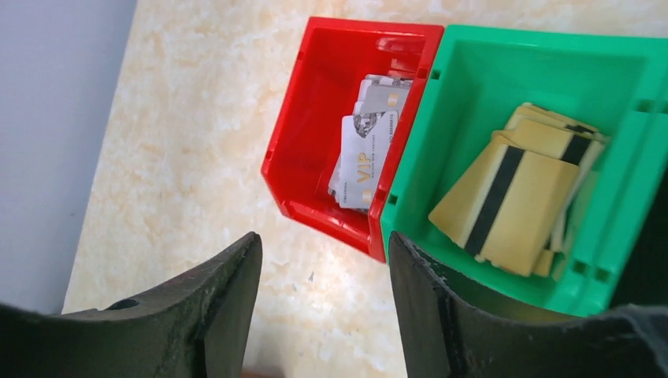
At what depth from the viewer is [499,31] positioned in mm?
209

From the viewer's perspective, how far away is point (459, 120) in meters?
0.282

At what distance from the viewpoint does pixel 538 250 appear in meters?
0.241

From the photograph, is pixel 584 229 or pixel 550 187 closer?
pixel 584 229

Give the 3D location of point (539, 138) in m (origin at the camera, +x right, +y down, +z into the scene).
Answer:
(0.151, -0.038, 0.248)

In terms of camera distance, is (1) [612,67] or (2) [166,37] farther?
(2) [166,37]

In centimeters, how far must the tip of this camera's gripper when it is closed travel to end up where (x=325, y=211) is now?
16.2

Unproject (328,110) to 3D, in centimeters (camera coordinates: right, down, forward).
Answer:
(-0.6, -7.8, 33.1)

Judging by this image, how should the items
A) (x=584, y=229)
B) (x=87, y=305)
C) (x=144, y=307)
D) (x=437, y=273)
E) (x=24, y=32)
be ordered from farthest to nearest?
(x=87, y=305) → (x=24, y=32) → (x=584, y=229) → (x=437, y=273) → (x=144, y=307)

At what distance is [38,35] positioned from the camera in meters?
0.538

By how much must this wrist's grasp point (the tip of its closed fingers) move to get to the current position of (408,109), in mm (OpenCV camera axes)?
(55, -78, 87)

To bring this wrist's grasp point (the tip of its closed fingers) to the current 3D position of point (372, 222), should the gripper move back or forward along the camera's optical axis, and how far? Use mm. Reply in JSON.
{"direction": "forward", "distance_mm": 99}

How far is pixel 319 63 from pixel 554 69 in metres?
0.179

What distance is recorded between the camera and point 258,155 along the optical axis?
0.410m

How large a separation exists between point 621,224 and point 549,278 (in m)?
0.076

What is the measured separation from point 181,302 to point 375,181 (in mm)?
239

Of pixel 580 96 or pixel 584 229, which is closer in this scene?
pixel 584 229

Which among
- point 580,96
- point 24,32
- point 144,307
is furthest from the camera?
point 24,32

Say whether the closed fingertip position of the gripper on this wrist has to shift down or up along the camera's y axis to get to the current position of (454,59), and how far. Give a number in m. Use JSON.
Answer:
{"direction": "up", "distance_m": 0.110}

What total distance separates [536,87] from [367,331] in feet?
0.816

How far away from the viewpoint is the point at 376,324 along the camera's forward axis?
12.40 inches

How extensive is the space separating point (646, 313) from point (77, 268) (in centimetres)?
78.1

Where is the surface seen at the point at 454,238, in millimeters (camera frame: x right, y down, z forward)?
(94, 37, 268)

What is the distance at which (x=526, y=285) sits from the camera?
0.237 metres

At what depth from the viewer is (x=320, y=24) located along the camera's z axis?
0.280m

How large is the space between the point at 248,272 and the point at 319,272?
236 mm

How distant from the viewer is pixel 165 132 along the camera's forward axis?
51.3 centimetres
